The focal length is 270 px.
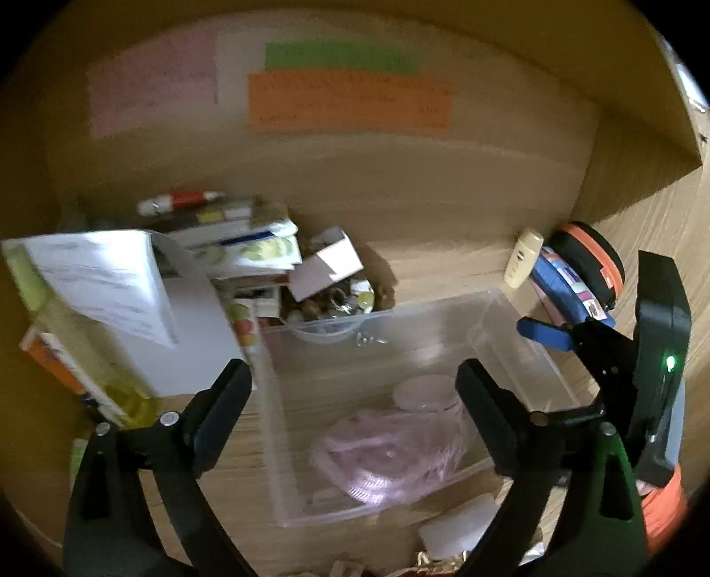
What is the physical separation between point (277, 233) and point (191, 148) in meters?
0.129

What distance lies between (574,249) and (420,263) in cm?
26.7

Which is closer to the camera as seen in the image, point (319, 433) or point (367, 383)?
point (319, 433)

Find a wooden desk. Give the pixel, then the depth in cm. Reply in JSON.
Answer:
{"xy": [444, 266], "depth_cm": 39.0}

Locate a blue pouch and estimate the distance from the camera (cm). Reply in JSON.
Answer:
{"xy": [560, 282], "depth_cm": 32.7}

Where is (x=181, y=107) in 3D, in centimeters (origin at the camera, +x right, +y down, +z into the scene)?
(-15.9, -16.5, 17.1)

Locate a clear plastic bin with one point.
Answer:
(524, 351)

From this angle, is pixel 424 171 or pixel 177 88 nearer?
pixel 177 88

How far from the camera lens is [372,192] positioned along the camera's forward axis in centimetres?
28.9

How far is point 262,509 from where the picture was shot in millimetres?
165

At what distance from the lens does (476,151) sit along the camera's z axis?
0.913 feet

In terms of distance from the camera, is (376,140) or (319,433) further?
(376,140)

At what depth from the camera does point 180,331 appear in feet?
0.599

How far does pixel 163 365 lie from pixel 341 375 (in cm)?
18.2

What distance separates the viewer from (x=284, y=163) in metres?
0.243

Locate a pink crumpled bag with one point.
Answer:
[391, 457]

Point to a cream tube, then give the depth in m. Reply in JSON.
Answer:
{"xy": [524, 257], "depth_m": 0.363}

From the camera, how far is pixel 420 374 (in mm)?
282

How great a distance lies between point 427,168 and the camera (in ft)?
0.928

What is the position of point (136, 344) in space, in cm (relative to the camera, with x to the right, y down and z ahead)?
(-19.2, 5.1, 18.0)

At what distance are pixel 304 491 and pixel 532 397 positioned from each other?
0.785ft

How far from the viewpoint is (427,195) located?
30.7 cm
